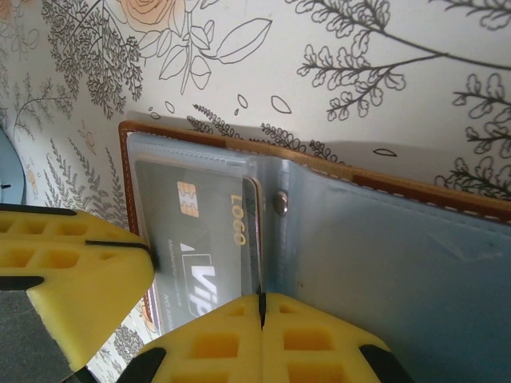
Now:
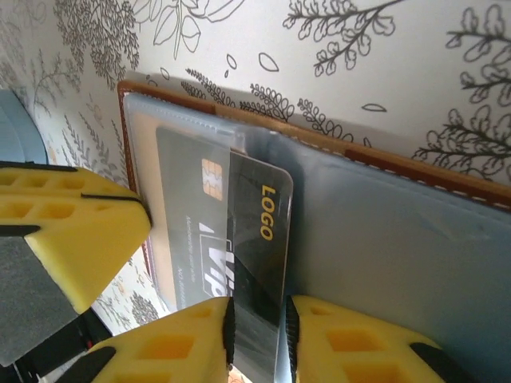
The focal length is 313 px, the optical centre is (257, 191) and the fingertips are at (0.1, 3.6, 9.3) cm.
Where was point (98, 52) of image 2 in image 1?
[96, 81]
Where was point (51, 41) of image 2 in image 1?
[42, 67]
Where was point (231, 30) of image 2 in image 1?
[244, 73]
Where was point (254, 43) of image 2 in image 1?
[267, 86]
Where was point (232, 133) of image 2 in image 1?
[244, 164]
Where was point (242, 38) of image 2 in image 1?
[254, 81]
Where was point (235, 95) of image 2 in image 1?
[245, 131]
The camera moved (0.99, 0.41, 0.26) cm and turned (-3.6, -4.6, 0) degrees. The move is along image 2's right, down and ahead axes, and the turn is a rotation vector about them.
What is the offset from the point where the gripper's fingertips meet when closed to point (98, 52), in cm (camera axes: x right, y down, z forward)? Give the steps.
Match in image 1: (96, 81)
Lens distortion: small
Without the rotation = (96, 81) rotated by (3.6, 4.6, 0) degrees = (123, 63)
Parallax in x = 123 - 98 = 25 px
Pixels from centre = 123 - 257 = -134 px
Depth = (focal length · move right - pixels from centre · move ahead) / parallax = (313 · 0.99 - (-134) · 0.26) / 25 = (309.87 - (-34.84)) / 25 = 344.71 / 25 = 13.8 cm
Right of the camera = (x - centre x) · depth / focal length = (98 - 257) · 13.8 / 313 = -7.0 cm
Down from the camera = (y - centre y) · depth / focal length = (52 - 191) · 13.8 / 313 = -6.1 cm
From the fingertips = (right, down, depth) - fingertips = (-7.0, -6.1, 13.8) - (0.1, 3.6, 9.3) = (-7.1, -9.7, 4.5) cm
Between the fingers? no
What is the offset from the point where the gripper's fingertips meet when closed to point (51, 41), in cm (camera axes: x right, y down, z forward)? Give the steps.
Match in image 1: (42, 67)
Lens distortion: small
Without the rotation = (42, 67) rotated by (3.6, 4.6, 0) degrees = (72, 51)
Parallax in x = 72 - 51 = 21 px
Pixels from centre = 72 - 257 = -185 px
Depth = (focal length · move right - pixels from centre · move ahead) / parallax = (313 · 0.99 - (-185) · 0.26) / 21 = (309.87 - (-48.1)) / 21 = 357.97 / 21 = 17.0 cm
Right of the camera ≈ -11.4 cm
Down from the camera ≈ -8.2 cm
From the fingertips = (right, down, depth) - fingertips = (-11.4, -8.2, 17.0) - (0.1, 3.6, 9.3) = (-11.5, -11.8, 7.7) cm
Between the fingers? no
